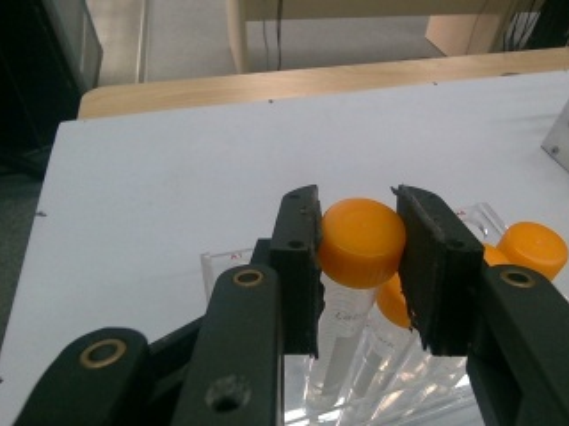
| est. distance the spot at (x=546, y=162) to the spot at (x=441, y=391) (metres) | 0.263 |
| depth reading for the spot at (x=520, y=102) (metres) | 0.418 |
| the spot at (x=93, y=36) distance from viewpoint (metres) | 1.689 |
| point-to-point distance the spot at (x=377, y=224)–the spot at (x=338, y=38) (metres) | 2.276 |
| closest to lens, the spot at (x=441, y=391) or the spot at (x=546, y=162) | spot at (x=441, y=391) |
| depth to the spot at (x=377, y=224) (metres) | 0.098 |
